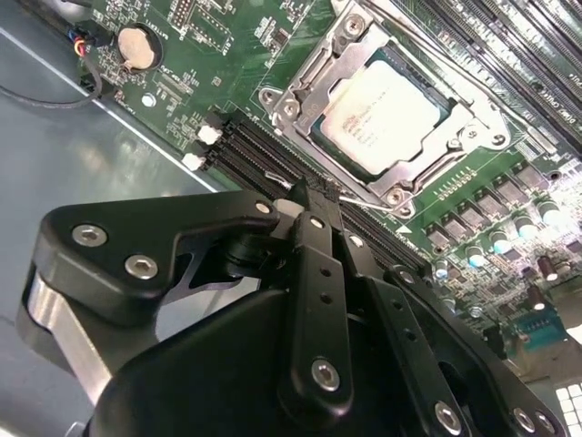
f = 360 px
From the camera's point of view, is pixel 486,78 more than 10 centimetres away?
yes
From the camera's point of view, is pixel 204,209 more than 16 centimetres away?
no
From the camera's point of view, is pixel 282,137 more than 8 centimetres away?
yes
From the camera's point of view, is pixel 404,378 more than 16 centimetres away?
no
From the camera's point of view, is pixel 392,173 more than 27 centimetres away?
no
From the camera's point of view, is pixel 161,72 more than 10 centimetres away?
yes
